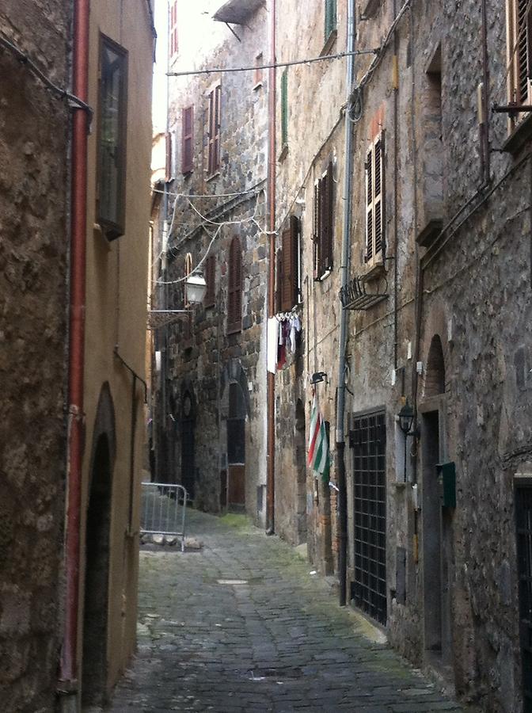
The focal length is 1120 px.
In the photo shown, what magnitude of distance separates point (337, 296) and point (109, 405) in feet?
20.9

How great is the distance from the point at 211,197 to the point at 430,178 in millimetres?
15516

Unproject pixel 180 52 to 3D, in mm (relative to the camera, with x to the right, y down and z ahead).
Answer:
(-2080, -7421, 27266)

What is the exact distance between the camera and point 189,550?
55.1 feet

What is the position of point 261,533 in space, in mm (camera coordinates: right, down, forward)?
(-75, 3056, 19266)

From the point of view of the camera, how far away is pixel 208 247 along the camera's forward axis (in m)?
24.0

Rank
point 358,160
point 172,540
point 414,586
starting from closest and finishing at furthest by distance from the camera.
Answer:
point 414,586, point 358,160, point 172,540

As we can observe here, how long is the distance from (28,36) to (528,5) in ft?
8.90

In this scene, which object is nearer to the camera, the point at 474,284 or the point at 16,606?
the point at 16,606

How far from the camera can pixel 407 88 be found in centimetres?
977

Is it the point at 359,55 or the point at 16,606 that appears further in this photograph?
the point at 359,55

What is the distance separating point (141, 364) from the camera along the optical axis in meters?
9.69

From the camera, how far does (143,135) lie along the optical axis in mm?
9500

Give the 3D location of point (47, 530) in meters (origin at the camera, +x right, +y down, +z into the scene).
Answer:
(-0.99, 0.78, 5.03)

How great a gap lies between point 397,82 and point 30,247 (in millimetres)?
6072

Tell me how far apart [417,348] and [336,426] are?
13.9 feet

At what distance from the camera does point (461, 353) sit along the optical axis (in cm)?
769

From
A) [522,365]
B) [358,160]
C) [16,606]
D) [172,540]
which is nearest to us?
[16,606]

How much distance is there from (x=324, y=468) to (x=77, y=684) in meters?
8.75

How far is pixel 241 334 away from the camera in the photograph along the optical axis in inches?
848

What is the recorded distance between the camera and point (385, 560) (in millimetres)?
10586

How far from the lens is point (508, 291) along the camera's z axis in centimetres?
641
